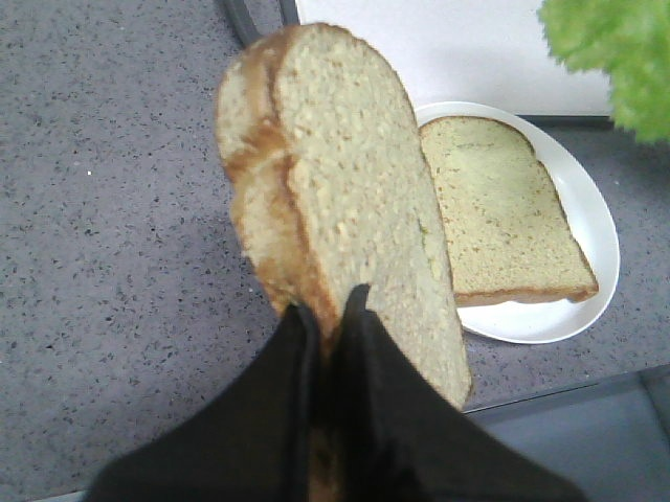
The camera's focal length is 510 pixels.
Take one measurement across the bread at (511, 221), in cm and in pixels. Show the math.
Actual size ~ 13.3 cm
Edges: (489, 120), (529, 302)
Size in pixels = sqrt((529 - 489)**2 + (302 - 120)**2) = 186 px
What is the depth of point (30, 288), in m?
0.26
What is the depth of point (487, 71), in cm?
43.5
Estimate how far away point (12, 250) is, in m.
0.27
